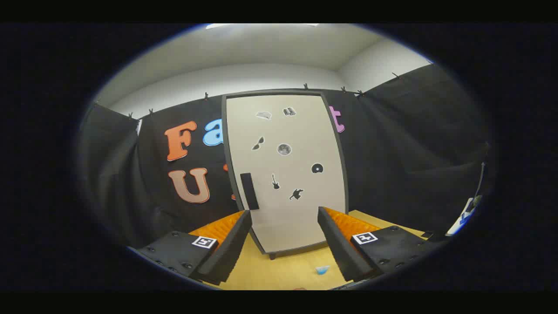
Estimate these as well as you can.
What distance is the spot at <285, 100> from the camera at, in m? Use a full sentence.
Along the camera's viewing axis, the spot at <285, 100> is 0.50 meters out.
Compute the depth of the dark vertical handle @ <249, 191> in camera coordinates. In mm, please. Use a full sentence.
Looking through the camera, the dark vertical handle @ <249, 191> is about 455 millimeters away.
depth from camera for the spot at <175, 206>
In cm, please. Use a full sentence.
The distance between the lens and the spot at <175, 206> is 81 centimeters.
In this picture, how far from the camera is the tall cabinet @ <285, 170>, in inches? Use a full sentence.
The tall cabinet @ <285, 170> sits 19 inches from the camera.
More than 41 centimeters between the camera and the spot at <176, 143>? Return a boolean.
True
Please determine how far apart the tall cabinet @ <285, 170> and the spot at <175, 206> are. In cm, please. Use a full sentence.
The straight-line distance between the tall cabinet @ <285, 170> and the spot at <175, 206> is 96 centimeters.
